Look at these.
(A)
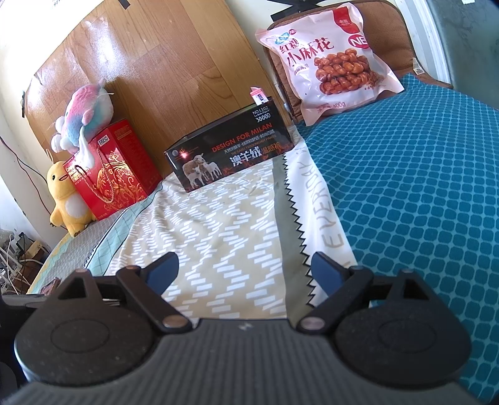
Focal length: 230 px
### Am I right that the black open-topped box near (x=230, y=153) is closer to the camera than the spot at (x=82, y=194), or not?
yes

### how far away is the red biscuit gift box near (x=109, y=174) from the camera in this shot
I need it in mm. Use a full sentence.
The distance between the lens and the red biscuit gift box near (x=109, y=174) is 494 millimeters.

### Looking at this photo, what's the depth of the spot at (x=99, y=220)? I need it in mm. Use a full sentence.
The spot at (x=99, y=220) lies at roughly 566 millimeters from the camera.

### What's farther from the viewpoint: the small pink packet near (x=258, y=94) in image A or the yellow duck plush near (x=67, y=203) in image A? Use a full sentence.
Given the small pink packet near (x=258, y=94) in image A and the yellow duck plush near (x=67, y=203) in image A, the farther one from the lens is the yellow duck plush.

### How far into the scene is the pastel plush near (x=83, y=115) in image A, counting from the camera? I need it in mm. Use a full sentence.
From where the picture was taken, the pastel plush near (x=83, y=115) in image A is about 388 millimeters away.

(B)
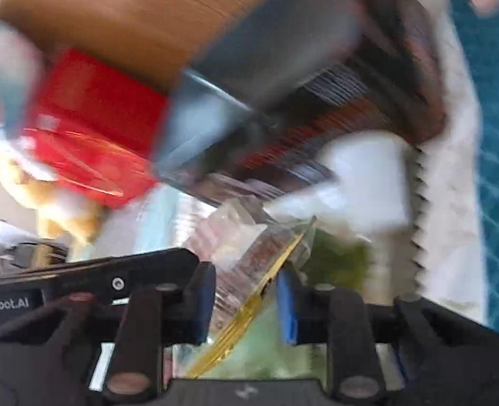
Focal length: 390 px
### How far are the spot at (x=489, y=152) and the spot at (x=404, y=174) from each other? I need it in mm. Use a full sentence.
The direct distance between the spot at (x=489, y=152) and the spot at (x=404, y=174) works out to 45 millimeters.

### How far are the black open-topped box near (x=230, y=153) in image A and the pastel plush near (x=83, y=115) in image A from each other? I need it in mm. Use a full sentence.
The pastel plush near (x=83, y=115) in image A lies at a distance from the black open-topped box near (x=230, y=153) in image A of about 340 millimeters.

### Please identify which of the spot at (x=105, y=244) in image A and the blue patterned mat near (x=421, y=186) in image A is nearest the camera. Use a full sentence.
Checking the spot at (x=105, y=244) in image A against the blue patterned mat near (x=421, y=186) in image A, the one with less depth is the blue patterned mat near (x=421, y=186) in image A.

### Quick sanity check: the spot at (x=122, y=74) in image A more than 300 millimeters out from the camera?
yes

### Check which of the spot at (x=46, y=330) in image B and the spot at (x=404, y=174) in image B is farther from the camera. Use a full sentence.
Of the spot at (x=46, y=330) in image B and the spot at (x=404, y=174) in image B, the one with the larger depth is the spot at (x=404, y=174) in image B.

